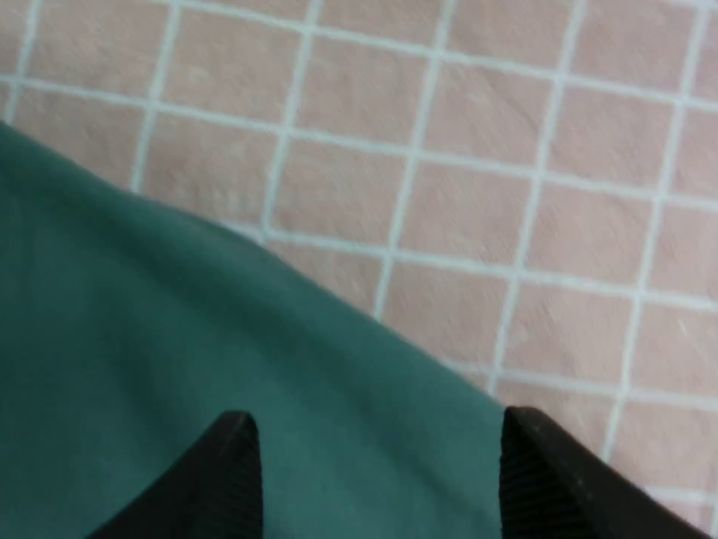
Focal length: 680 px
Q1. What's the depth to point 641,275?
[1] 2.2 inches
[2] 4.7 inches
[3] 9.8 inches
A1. 3

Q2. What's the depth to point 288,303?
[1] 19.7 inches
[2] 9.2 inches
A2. 2

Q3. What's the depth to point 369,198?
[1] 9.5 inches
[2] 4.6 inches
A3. 1

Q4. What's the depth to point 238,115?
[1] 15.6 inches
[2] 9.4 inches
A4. 2

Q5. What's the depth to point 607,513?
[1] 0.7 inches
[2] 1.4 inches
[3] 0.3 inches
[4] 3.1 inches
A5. 4

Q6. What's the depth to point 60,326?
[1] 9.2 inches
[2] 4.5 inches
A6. 1

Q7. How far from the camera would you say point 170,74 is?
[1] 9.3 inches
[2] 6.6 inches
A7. 1

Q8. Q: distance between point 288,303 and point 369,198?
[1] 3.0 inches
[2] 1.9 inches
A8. 2

